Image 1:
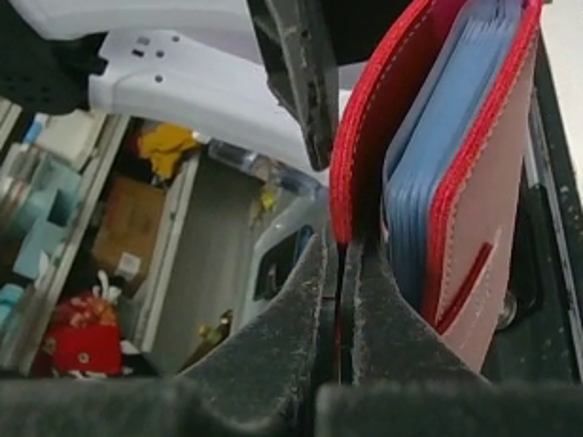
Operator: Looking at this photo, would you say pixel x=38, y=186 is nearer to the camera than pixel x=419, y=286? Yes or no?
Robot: No
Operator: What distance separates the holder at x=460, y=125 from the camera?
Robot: 13.1 centimetres
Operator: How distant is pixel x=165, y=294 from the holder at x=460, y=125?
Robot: 257.5 centimetres
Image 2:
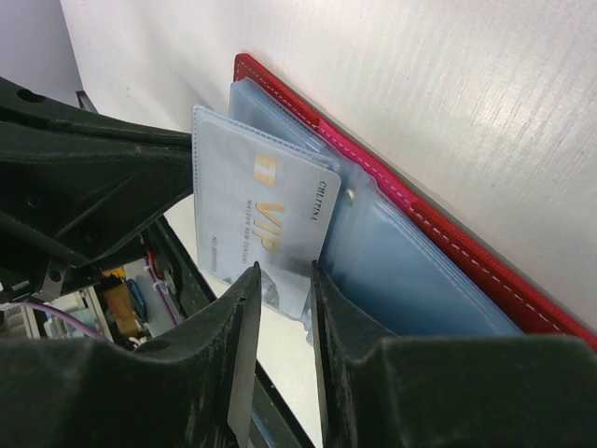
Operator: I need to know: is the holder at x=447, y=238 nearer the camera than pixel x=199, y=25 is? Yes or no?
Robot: Yes
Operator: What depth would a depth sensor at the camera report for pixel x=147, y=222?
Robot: 17.8 centimetres
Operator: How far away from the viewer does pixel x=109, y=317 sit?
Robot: 222.9 centimetres
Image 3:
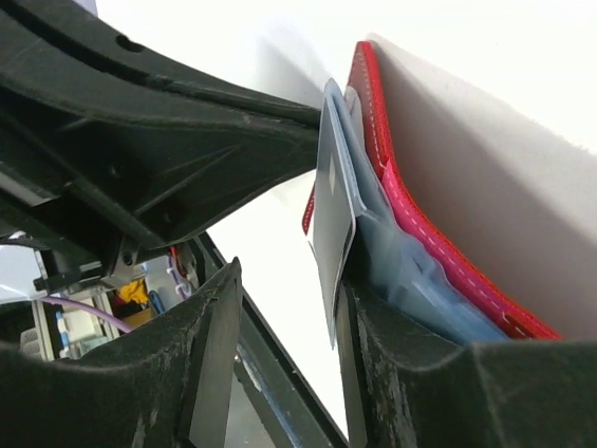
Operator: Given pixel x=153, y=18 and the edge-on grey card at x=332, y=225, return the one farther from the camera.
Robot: Pixel x=153, y=18
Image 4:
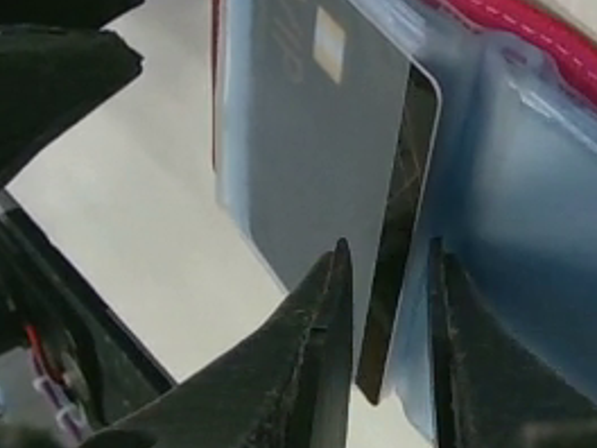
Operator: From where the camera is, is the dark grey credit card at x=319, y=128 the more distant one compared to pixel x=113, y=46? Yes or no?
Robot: No
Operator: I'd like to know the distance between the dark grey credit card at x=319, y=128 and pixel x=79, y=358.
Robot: 34.2 centimetres
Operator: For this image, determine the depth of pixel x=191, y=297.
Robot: 30.6 centimetres
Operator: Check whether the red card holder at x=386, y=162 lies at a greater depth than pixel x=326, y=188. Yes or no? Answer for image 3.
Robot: No
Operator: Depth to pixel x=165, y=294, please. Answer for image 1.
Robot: 265.1 centimetres
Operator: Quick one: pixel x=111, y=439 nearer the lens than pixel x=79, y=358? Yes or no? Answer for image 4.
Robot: Yes
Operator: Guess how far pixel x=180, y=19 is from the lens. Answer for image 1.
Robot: 41.9 centimetres
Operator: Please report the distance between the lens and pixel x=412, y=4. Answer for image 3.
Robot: 11.9 centimetres
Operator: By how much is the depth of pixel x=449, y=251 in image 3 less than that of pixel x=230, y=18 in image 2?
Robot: 5.2 centimetres
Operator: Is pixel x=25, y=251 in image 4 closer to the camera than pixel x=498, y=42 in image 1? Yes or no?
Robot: No
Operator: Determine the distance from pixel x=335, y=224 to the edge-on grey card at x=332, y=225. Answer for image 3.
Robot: 0.4 centimetres
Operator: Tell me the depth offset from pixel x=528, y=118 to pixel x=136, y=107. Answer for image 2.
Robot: 24.4 centimetres
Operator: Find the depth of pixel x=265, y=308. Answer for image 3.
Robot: 31.0 centimetres
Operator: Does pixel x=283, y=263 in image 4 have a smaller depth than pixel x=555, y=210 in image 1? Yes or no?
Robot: Yes
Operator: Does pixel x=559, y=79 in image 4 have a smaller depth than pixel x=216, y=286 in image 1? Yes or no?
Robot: Yes
